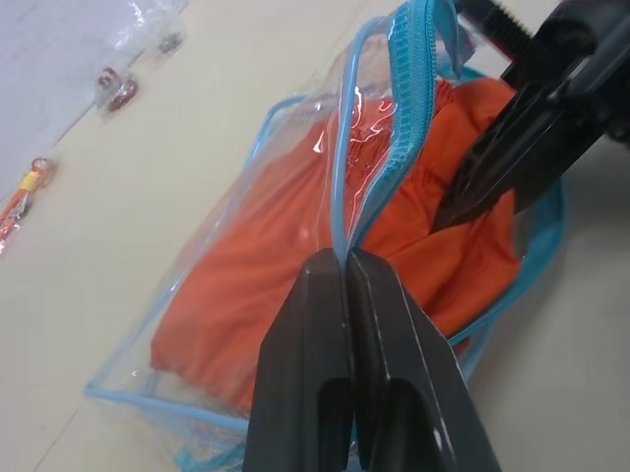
* **d_depth(the spot at [430, 63], the spot at [335, 317]):** 3 cm
* **the spot at [560, 170]/the spot at [316, 327] farther from lens:** the spot at [560, 170]
* **greater camera distance (the spot at [601, 46], the spot at [544, 305]):** the spot at [544, 305]
